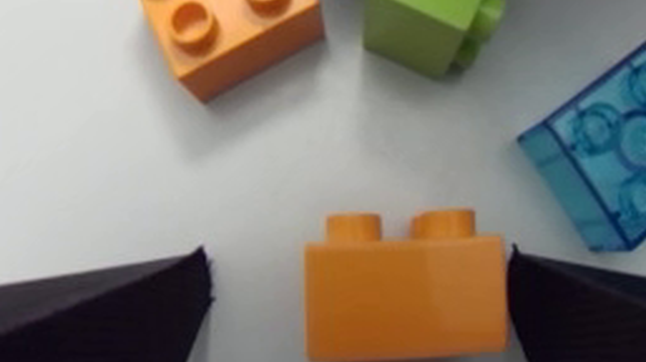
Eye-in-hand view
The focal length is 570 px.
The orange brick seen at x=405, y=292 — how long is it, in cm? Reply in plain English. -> About 3.2 centimetres, I think.
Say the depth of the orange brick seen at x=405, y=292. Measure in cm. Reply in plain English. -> It's about 8.5 centimetres away.
